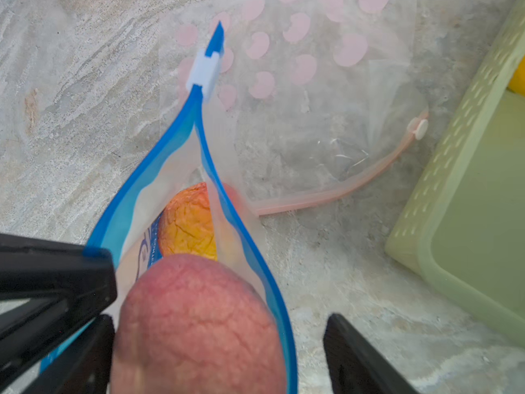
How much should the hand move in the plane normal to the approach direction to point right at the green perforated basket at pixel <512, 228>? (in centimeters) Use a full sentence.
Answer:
The sideways and vertical offset from the gripper's axis to the green perforated basket at pixel <512, 228> is 22 cm to the right and 4 cm down.
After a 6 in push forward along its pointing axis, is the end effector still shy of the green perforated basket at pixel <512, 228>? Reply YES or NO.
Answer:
NO
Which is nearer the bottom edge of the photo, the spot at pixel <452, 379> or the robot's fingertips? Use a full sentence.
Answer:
The spot at pixel <452, 379> is closer to the bottom edge than the robot's fingertips.
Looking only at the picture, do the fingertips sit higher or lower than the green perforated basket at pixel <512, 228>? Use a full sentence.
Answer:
In the picture, the fingertips appear lower than the green perforated basket at pixel <512, 228>.
